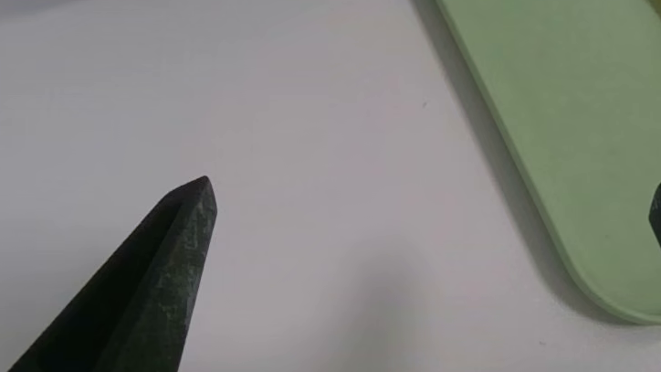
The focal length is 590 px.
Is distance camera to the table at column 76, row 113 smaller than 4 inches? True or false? False
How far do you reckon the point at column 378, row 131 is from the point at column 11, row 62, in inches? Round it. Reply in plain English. Close to 6 inches.
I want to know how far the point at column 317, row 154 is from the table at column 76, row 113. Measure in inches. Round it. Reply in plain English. About 4 inches apart.
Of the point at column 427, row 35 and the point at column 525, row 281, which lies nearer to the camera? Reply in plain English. The closer one is the point at column 525, row 281.
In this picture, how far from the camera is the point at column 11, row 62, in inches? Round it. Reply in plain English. I'd say 11 inches.
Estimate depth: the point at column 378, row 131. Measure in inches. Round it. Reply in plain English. 9 inches from the camera.
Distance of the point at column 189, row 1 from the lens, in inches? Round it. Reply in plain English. It's roughly 11 inches from the lens.
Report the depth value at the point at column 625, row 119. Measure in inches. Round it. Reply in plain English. About 9 inches from the camera.
